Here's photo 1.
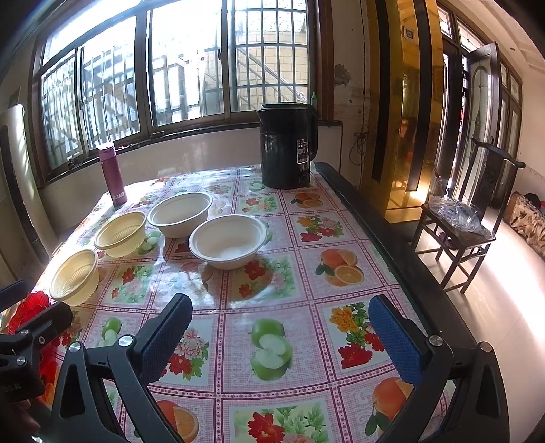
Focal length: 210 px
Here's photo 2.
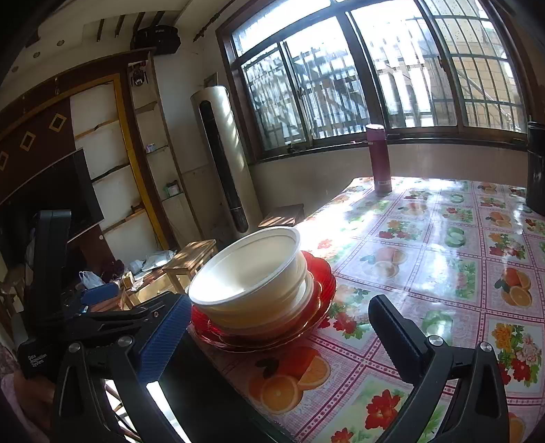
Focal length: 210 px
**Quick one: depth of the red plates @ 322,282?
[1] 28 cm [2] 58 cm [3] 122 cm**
1

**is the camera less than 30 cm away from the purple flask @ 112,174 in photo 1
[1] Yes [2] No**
2

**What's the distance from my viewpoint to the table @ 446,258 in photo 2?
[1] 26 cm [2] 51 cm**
1

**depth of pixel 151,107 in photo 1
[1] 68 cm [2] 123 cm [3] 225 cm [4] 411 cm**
2

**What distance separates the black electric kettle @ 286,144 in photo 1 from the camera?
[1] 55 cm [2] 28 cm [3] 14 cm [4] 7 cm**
1

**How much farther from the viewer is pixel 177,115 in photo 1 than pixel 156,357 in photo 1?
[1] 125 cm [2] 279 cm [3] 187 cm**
1

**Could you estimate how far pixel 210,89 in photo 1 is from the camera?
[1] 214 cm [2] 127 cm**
2

